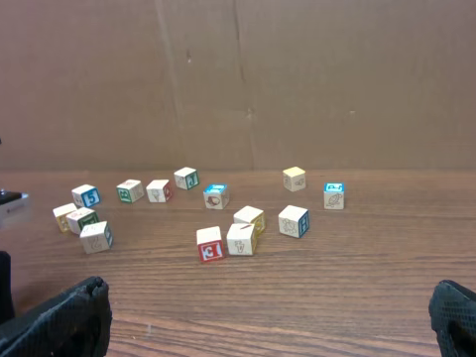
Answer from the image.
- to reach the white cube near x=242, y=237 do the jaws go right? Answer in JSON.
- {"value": false}
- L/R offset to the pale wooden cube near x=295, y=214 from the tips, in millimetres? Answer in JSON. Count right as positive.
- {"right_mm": 21}
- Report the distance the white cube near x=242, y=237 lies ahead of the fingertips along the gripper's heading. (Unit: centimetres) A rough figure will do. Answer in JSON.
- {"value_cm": 26}
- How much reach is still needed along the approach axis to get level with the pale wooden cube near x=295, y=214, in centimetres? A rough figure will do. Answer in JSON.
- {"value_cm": 30}
